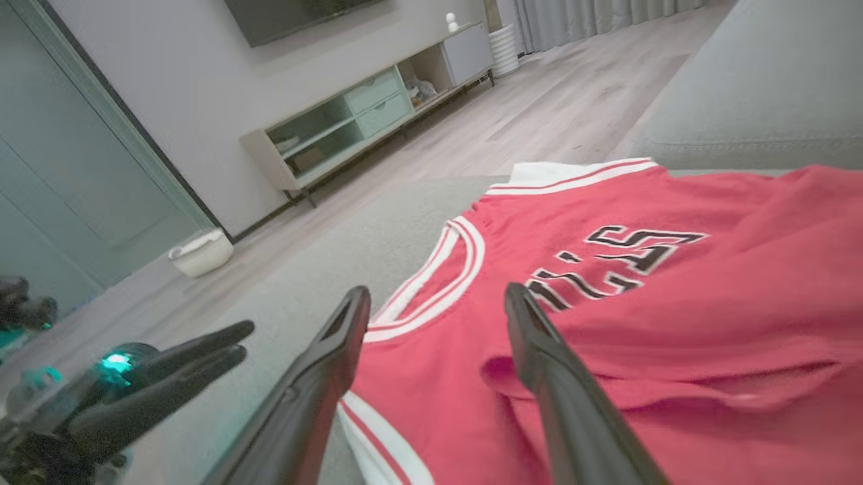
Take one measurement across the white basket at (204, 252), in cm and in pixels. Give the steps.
Physical span ≈ 29.8 cm
Endpoints: (176, 268), (228, 239)
Apparent span = √((228 − 176)² + (268 − 239)²) = 60 px
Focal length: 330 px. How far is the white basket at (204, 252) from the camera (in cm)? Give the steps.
Depth = focal length × physical span ÷ apparent span = 330 × 29.8 ÷ 60 = 163.9 cm
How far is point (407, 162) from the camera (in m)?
1.969
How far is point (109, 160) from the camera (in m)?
2.029
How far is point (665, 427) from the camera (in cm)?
13.1
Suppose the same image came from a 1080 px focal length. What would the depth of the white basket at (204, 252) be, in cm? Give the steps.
Depth = focal length × physical span ÷ apparent span = 1080 × 29.8 ÷ 60 = 536.4 cm
